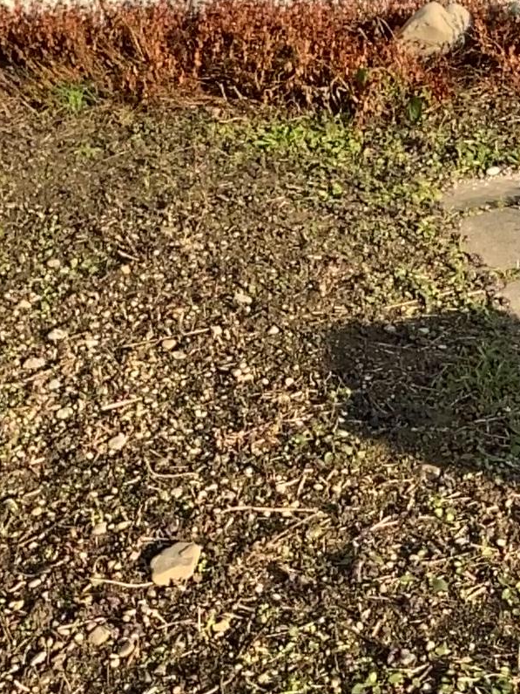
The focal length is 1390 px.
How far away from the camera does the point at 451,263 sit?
11.7 ft

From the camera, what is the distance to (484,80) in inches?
189

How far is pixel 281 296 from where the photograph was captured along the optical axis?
339 centimetres

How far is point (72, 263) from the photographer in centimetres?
364

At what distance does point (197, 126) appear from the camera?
4.73 meters

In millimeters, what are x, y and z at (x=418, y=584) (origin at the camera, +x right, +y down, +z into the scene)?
(260, 388, 2257)

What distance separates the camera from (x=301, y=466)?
8.63ft

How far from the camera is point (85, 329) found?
3268mm

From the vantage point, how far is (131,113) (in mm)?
4853

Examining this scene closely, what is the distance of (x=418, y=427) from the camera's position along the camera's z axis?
108 inches

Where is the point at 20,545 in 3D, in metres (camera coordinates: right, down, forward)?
(-0.41, 0.34, 2.45)
